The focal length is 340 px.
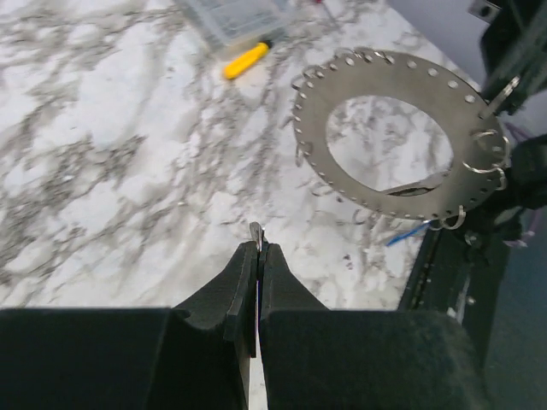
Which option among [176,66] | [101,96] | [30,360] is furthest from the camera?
[176,66]

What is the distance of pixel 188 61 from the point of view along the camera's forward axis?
17.20 inches

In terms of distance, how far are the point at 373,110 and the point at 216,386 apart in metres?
0.54

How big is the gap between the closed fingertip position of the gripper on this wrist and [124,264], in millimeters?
234

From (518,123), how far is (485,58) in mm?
640

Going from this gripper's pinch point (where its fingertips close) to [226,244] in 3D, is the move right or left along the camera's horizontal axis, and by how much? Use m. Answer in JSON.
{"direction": "left", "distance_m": 0.049}

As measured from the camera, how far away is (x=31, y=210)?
31.5cm

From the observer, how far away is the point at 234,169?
41.1cm

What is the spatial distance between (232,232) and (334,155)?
0.634ft

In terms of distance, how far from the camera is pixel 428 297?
1.515 feet

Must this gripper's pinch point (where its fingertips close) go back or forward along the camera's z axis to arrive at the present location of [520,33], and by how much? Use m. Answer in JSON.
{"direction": "forward", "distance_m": 0.021}

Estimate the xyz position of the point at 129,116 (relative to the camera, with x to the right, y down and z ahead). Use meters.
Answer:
(-0.168, -0.106, 0.382)

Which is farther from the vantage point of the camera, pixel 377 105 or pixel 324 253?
pixel 377 105

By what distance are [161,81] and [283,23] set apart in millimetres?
200

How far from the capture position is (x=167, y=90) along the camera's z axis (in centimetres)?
41.1

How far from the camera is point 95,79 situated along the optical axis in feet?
1.25

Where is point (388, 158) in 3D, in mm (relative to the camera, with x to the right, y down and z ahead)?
(173, -78, 517)

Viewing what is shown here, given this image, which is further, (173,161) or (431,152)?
(431,152)

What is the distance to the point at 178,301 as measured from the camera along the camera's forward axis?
338 mm

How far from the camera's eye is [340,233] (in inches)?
17.27

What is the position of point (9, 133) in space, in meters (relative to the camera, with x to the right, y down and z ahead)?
(-0.265, -0.075, 0.330)

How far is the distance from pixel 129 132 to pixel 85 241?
13.0 cm

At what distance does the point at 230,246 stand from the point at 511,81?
0.963ft

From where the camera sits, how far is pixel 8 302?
0.29 metres

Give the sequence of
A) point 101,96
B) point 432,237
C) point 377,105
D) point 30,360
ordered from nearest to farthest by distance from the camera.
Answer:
point 30,360
point 101,96
point 432,237
point 377,105

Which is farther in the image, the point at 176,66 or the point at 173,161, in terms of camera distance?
the point at 176,66

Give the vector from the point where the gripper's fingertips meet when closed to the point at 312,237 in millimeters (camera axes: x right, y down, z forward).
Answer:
(52, 17, 271)
